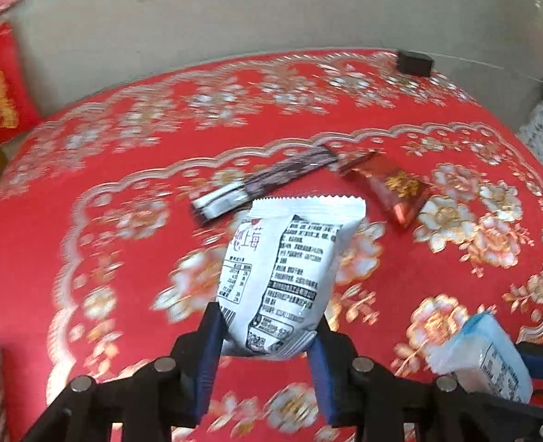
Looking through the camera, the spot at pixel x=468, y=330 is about 0.099 metres away.
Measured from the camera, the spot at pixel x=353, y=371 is 0.073 metres away.
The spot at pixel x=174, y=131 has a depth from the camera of 0.315 metres.
